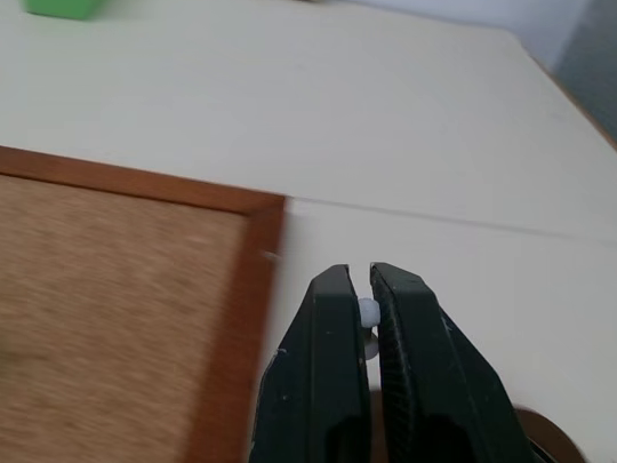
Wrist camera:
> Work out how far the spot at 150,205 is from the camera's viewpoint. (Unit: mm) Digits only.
199
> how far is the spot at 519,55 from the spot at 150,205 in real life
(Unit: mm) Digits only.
485
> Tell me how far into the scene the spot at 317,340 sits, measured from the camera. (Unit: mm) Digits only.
69
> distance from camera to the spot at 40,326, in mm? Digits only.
146
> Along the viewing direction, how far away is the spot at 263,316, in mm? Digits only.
161
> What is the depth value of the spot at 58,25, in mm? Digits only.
350
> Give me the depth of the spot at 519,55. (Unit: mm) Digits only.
516
